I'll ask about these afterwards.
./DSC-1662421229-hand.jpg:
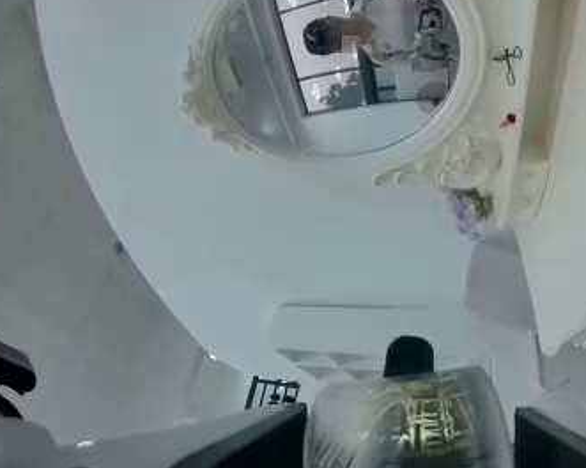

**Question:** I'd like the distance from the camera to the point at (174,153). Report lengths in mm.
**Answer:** 948 millimeters

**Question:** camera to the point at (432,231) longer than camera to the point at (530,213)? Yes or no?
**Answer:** yes

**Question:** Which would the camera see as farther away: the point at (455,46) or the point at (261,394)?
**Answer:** the point at (261,394)

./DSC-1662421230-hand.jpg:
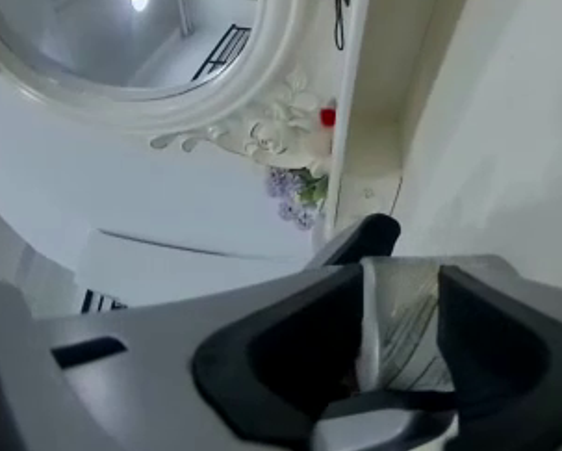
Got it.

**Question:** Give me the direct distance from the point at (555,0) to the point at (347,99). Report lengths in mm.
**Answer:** 172 millimeters

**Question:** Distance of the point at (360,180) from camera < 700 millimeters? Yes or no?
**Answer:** yes

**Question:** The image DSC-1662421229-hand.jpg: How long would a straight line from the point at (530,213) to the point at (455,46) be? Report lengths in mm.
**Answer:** 398 millimeters

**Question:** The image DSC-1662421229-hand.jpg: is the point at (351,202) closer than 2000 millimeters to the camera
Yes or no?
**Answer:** yes

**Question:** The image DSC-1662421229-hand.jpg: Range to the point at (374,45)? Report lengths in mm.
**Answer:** 506 millimeters

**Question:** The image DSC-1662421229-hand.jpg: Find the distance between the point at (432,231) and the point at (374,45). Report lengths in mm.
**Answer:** 561 millimeters

